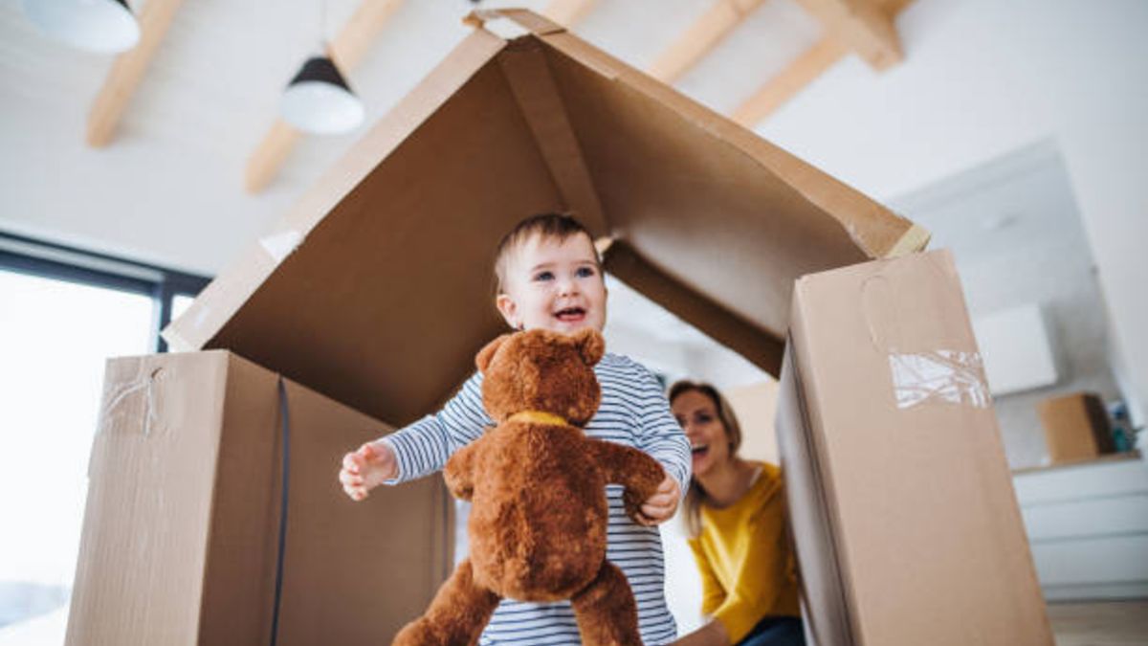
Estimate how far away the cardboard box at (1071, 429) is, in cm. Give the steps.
Opposite edges: (1068, 393), (1083, 462)
True size ≈ 26.2 cm
Size in pixels = √((1083 - 1068)² + (462 - 393)²) = 71 px
Focal length ≈ 670 px
Depth = focal length × true size / size in pixels = 670 × 26.2 / 71 = 247.2 cm
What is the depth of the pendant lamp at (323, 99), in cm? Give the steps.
Opposite edges: (280, 104), (363, 104)
True size ≈ 23.1 cm
Size in pixels = 363 - 280 = 83 px
Depth = focal length × true size / size in pixels = 670 × 23.1 / 83 = 186.5 cm
